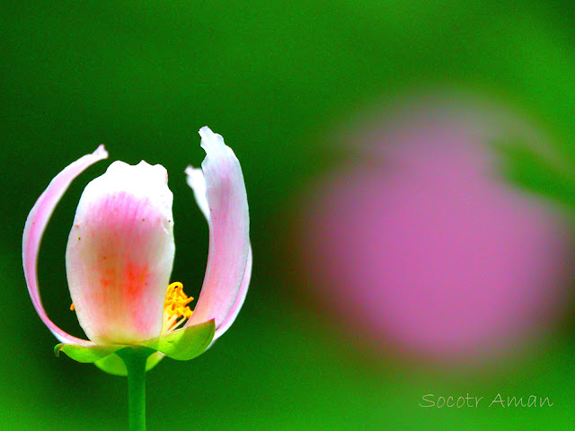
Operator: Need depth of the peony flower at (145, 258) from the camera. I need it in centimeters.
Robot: From the lens, the peony flower at (145, 258) is about 21.0 centimeters away.
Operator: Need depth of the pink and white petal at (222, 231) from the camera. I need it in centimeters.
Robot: From the lens, the pink and white petal at (222, 231) is about 21.3 centimeters away.
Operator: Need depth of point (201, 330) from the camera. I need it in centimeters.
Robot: From the lens, point (201, 330) is about 20.9 centimeters away.
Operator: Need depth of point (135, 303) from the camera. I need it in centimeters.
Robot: From the lens, point (135, 303) is about 21.1 centimeters away.
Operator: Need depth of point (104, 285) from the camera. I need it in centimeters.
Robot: From the lens, point (104, 285) is about 21.1 centimeters away.
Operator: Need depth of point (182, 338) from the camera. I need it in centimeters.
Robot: From the lens, point (182, 338) is about 20.9 centimeters away.
